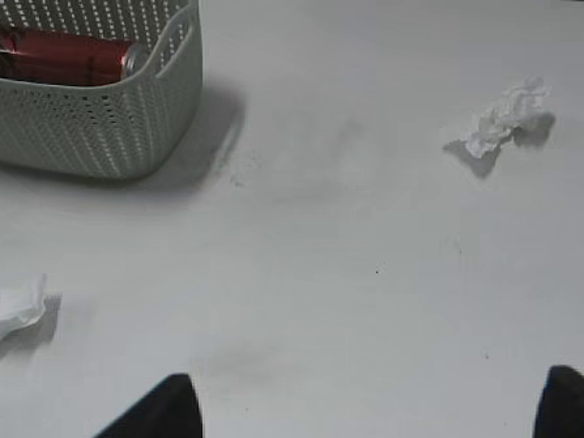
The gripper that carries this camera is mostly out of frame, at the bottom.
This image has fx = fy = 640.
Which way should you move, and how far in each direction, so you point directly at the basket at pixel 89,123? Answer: Left 17.1cm, up 0.1cm.
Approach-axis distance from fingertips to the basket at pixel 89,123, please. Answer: Around 31.5cm.
